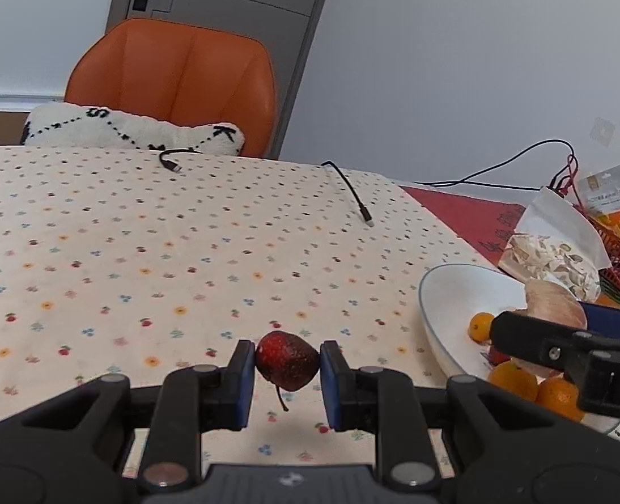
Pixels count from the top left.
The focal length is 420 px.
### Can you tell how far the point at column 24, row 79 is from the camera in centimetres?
124.8 cm

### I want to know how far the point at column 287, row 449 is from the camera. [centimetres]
20.3 cm

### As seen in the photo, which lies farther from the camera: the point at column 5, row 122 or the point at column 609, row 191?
the point at column 5, row 122

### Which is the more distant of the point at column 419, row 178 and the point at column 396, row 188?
the point at column 419, row 178

